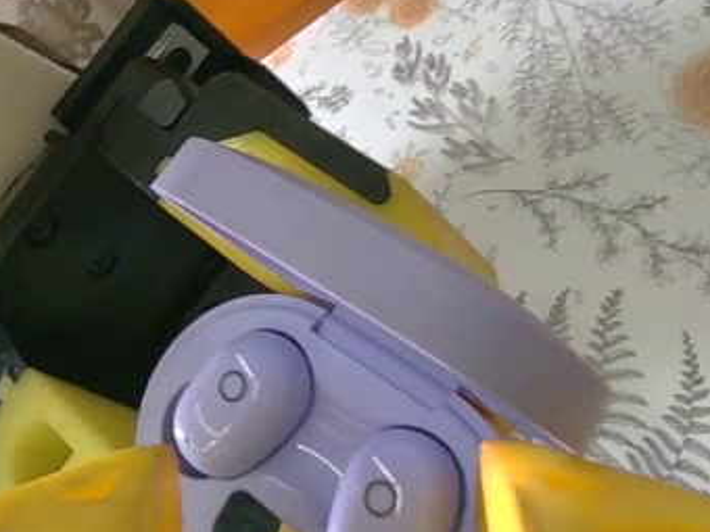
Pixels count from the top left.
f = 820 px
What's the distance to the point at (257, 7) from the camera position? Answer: 48.6 cm.
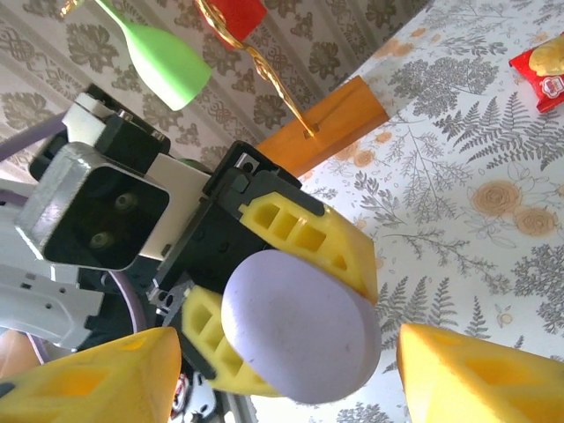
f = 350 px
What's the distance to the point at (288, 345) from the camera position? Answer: 11.1 cm.
